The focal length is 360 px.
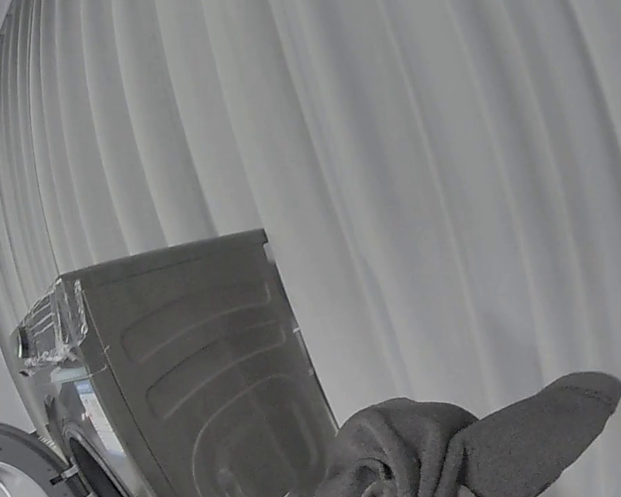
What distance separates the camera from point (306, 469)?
2.032ft

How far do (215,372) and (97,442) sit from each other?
0.221m

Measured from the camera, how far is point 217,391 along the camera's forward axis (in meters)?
0.546

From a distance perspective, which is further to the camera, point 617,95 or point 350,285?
point 350,285

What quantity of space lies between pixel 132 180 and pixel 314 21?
788 mm

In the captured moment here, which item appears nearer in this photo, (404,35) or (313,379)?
(404,35)

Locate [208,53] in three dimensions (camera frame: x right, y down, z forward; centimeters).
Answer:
(-27.0, -47.8, 85.5)

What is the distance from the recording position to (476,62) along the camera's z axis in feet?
1.463

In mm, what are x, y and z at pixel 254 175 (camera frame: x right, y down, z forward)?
(-113, -146, 730)

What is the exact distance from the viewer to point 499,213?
1.558 feet

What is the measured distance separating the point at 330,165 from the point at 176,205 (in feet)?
1.663

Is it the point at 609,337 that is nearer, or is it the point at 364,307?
the point at 609,337

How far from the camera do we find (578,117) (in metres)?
0.400

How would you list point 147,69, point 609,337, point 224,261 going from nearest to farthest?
point 609,337
point 224,261
point 147,69

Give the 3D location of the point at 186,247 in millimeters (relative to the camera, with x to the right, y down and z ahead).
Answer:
(-203, -4, 591)

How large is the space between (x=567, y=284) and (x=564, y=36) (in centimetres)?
37.0

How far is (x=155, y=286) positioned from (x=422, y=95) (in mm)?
509

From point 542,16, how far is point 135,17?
1.110m

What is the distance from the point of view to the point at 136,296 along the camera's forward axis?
0.499 meters

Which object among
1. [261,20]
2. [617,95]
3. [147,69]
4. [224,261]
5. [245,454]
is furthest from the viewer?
[147,69]

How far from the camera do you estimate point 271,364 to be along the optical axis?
64.9 centimetres

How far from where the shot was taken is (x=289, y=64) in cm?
72.9

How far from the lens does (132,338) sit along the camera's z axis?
47.4 centimetres
